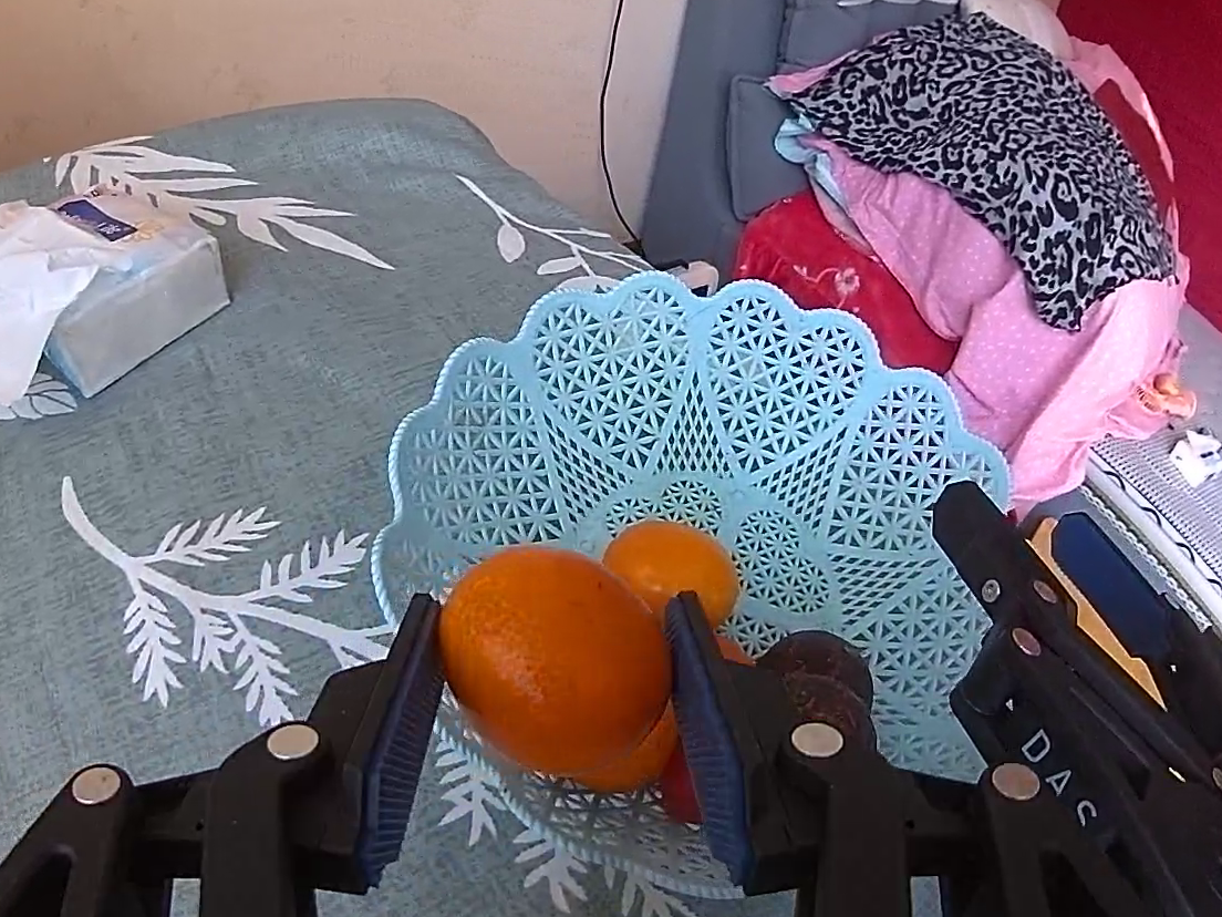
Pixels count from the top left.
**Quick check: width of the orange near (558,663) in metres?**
0.04 meters

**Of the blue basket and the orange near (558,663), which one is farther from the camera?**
the blue basket

